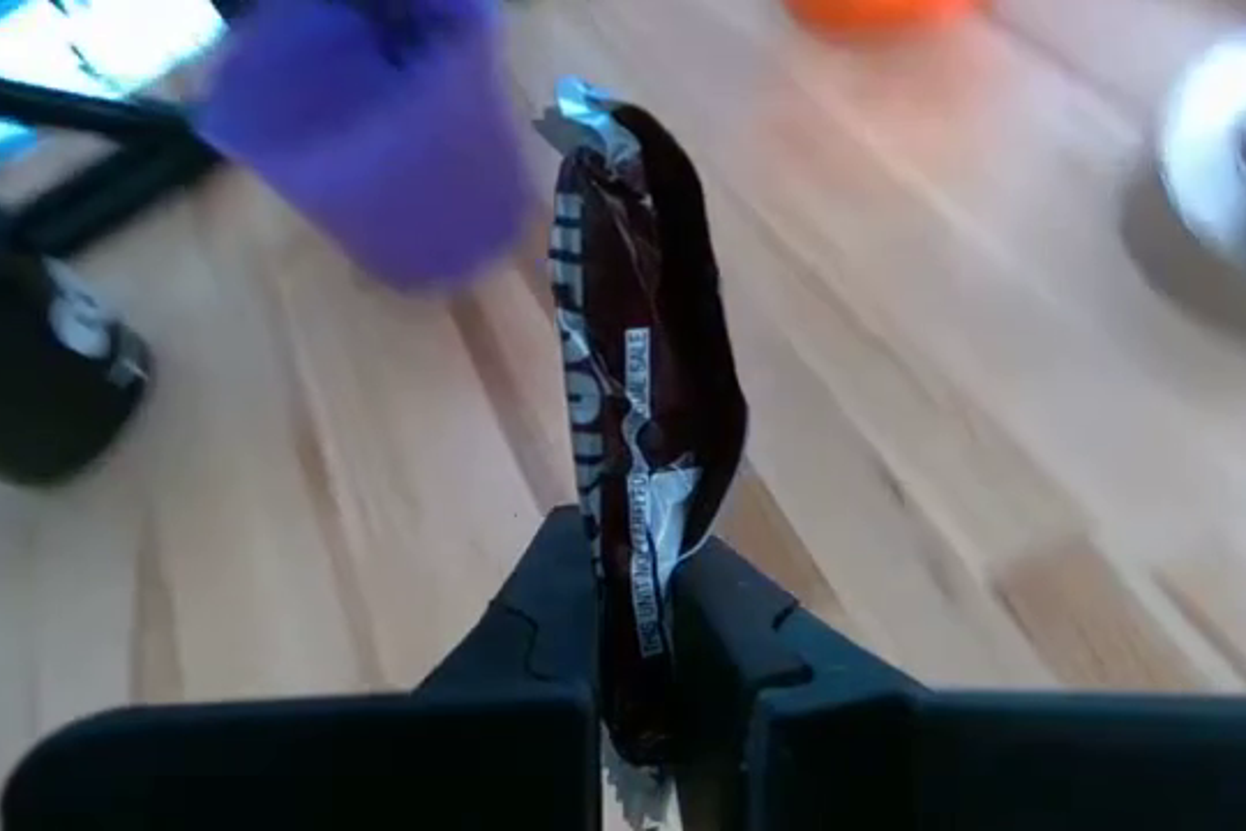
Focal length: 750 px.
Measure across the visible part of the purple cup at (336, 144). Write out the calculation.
Physical span ≈ 14.2 cm
Opposite edges: (213, 144), (518, 144)
Span in the image = 518 - 213 = 305 px
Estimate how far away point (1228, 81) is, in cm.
28.2
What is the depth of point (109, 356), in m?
0.416
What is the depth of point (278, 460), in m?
0.387
